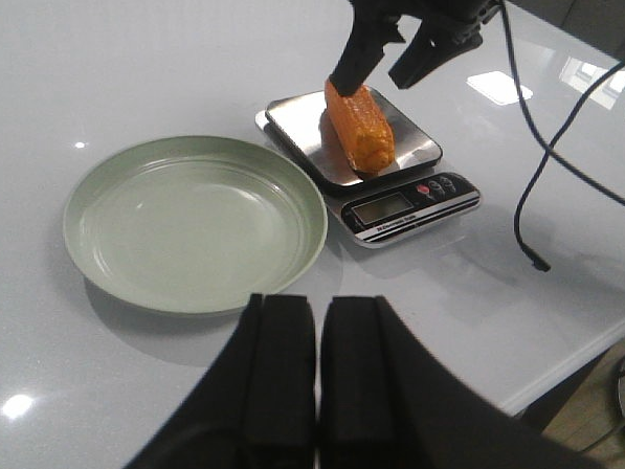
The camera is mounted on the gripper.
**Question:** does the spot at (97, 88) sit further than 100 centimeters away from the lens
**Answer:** no

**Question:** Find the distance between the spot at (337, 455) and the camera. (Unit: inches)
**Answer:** roughly 3.1 inches

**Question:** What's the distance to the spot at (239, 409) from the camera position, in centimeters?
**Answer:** roughly 7.8 centimeters

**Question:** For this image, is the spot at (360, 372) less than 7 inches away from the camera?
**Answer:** yes

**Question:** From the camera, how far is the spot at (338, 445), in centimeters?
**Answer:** roughly 7.9 centimeters

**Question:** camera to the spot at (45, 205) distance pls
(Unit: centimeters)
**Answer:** roughly 42.2 centimeters

